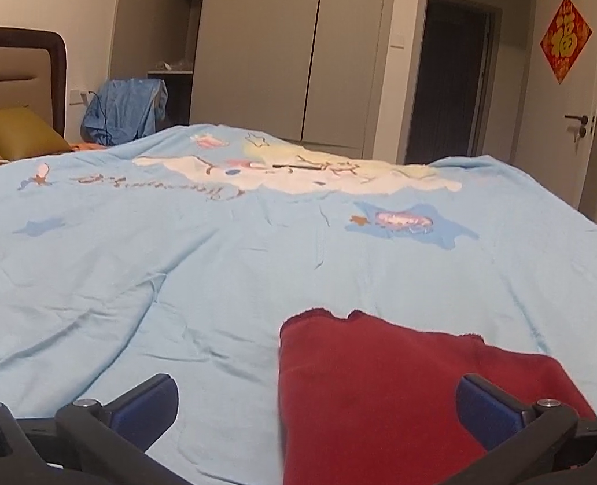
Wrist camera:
<question>Looking at this photo, what's the depth of the point at (70, 324), in m? Digits only.</question>
<answer>0.37</answer>
<question>camera-to-point at (439, 135) minus camera-to-point at (141, 68), in m? Digits only.</question>
<answer>1.27</answer>
<question>From where this photo was taken, how far away is the point at (47, 358), in m? Digits only.</question>
<answer>0.32</answer>
<question>Where along the depth axis is the point at (46, 73), counting from the camera, in m? Digits only.</question>
<answer>1.76</answer>
<question>Looking at this photo, what's the depth of the point at (501, 113), in m? Digits only.</question>
<answer>3.71</answer>
<question>how far between the point at (443, 54) and the point at (439, 135)
(Unit: m) Digits only.</question>
<answer>0.86</answer>
<question>Need depth of the point at (443, 54) from the camera. (Unit: m) Digits only.</question>
<answer>3.96</answer>
